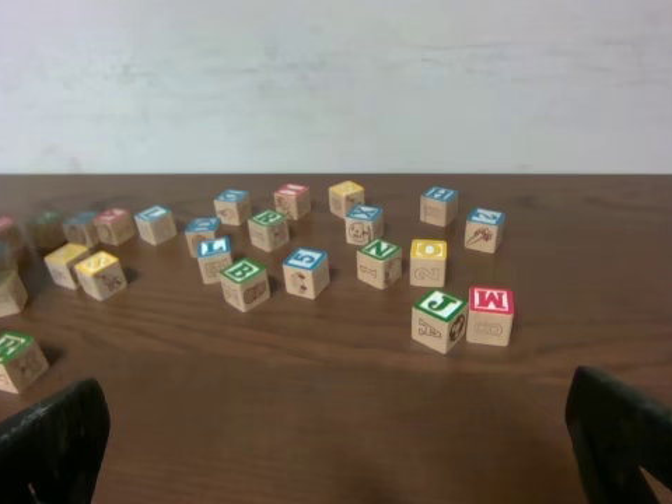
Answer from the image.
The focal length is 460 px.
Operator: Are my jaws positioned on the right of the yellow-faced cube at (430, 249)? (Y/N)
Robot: N
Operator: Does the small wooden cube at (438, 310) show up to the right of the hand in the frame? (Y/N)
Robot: Y
